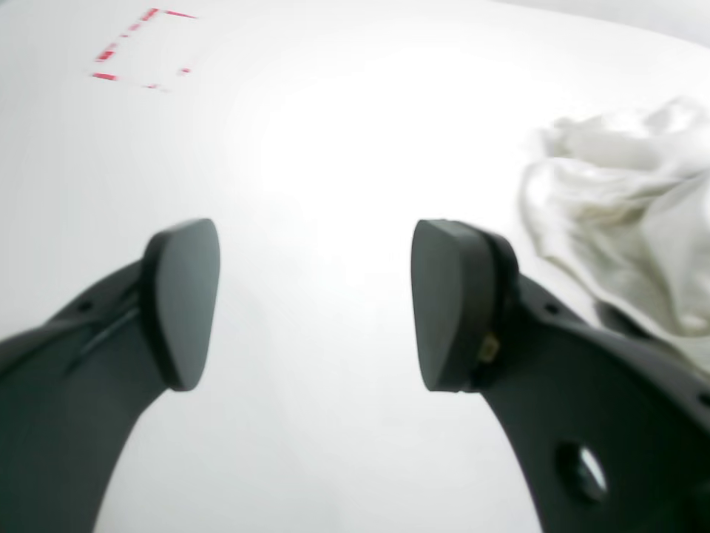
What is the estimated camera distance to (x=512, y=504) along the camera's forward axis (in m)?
0.175

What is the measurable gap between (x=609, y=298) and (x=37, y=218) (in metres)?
0.345

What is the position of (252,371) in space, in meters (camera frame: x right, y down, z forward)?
(-0.050, 0.051, 0.191)

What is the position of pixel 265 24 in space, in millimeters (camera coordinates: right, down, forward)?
(-100, -269, 441)

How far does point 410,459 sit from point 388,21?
0.490m

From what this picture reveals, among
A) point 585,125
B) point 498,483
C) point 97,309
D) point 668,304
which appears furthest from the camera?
point 585,125

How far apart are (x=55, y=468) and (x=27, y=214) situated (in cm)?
23.7

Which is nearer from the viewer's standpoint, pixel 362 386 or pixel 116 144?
pixel 362 386

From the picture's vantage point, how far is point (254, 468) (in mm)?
165

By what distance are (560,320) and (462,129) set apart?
30.9 centimetres

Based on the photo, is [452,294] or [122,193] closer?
[452,294]

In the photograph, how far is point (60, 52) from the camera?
35.3 centimetres

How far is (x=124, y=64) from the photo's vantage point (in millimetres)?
353

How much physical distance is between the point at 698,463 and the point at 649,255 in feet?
0.801

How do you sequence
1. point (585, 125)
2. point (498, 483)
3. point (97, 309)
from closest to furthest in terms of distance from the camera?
point (97, 309) < point (498, 483) < point (585, 125)

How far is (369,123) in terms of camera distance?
1.111ft

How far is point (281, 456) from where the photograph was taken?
0.556 ft

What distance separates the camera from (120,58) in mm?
360

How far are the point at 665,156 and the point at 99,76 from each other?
0.444 metres

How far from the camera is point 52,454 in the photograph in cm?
6.0

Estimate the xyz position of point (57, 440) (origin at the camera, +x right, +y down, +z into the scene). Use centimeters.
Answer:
(-4.8, 2.8, 6.1)

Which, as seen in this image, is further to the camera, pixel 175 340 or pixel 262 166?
pixel 262 166

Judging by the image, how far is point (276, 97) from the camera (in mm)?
348
